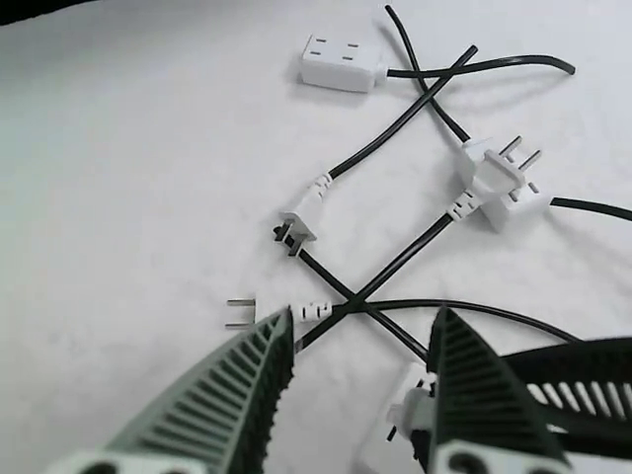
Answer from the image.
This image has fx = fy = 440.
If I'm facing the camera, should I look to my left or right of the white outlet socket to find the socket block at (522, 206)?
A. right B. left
B

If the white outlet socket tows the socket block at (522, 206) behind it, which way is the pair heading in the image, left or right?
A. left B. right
A

